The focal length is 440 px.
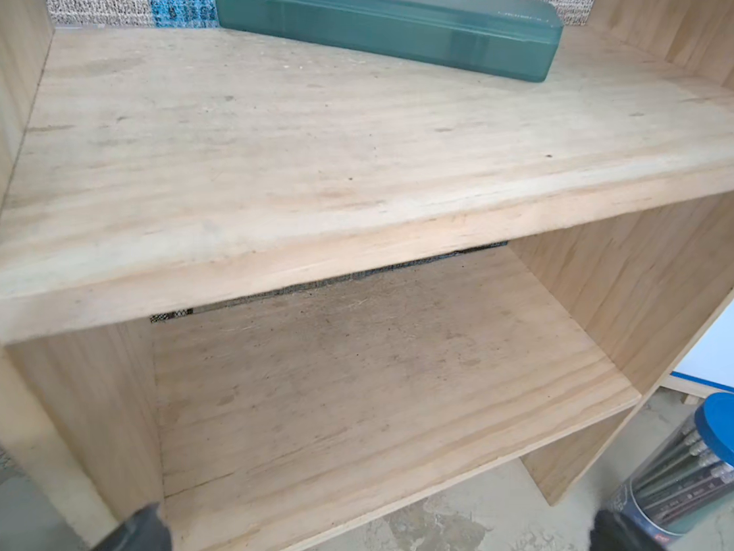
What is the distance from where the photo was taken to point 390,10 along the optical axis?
222 millimetres

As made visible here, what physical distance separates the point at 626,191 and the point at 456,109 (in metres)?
0.076

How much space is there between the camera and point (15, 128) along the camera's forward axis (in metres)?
0.146

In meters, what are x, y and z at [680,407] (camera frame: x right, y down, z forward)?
(0.454, 0.178, 0.618)

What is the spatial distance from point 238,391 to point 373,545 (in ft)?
0.813

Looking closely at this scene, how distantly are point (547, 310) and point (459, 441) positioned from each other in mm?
175

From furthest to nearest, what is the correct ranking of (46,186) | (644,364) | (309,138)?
(644,364)
(309,138)
(46,186)

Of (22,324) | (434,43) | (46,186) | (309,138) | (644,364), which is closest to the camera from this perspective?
(22,324)

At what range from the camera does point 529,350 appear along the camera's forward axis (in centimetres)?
39.0

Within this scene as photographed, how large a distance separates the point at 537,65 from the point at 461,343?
0.752ft

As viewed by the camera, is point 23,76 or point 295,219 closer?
point 295,219

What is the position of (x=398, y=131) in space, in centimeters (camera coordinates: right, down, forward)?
(1.2, -5.2, 17.1)

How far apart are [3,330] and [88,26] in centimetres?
33.0

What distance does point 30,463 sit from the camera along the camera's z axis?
141mm

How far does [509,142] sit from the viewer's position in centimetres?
17.4

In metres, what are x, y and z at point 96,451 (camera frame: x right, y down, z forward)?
(-0.103, 0.063, 0.171)

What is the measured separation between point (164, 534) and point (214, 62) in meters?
0.180

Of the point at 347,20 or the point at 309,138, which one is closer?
the point at 309,138

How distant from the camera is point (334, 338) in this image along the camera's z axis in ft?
1.256

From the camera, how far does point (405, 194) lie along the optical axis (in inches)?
5.49

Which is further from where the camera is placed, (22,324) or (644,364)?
(644,364)

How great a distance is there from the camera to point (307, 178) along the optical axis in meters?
0.141

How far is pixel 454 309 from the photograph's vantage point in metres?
0.421
